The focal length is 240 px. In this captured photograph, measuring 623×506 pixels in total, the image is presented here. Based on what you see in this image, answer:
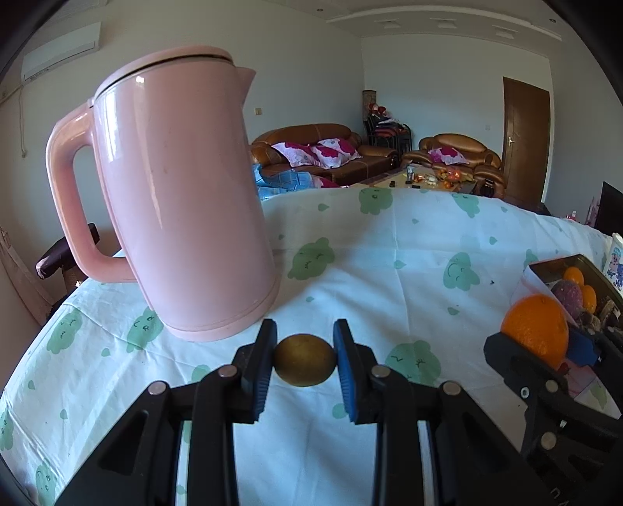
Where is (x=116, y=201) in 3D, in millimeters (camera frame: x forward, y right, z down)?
(131, -139, -48)

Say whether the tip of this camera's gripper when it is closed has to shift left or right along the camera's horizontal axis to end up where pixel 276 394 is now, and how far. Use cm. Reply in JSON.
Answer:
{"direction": "left", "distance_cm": 2.0}

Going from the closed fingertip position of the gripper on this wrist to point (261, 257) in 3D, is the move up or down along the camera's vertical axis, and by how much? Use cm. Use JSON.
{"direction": "up", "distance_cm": 4.3}

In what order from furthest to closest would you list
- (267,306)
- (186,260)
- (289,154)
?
(289,154), (267,306), (186,260)

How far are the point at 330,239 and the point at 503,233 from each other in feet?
0.81

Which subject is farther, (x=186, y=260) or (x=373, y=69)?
(x=373, y=69)

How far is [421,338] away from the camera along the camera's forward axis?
0.17m

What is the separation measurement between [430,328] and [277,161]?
2.33m

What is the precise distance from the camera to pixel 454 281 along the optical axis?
22.4cm

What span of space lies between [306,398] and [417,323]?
4.50 inches

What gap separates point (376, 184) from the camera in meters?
1.58

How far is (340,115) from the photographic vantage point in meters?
3.27

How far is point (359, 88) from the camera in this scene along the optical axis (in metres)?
3.36

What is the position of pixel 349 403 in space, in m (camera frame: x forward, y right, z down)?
(0.073, 0.016, 0.048)

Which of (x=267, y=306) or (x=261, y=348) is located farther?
(x=267, y=306)

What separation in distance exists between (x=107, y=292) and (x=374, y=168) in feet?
9.50

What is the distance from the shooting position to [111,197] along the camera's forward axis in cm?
13.0

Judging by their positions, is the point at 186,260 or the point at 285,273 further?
the point at 285,273

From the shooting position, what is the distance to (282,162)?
2203mm

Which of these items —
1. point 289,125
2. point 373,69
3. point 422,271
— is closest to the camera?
point 422,271

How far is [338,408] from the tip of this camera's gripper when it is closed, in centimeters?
6.4

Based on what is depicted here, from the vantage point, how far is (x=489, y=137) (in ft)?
8.37

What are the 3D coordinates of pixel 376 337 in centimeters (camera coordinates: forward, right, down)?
(18.1, 5.8, 5.8)

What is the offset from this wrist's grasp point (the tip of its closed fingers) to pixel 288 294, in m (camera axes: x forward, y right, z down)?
(0.106, -0.016, -0.006)

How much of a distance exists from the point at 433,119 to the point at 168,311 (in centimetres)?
447.1

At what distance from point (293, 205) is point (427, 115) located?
430.0 centimetres

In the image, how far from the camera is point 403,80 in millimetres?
2974
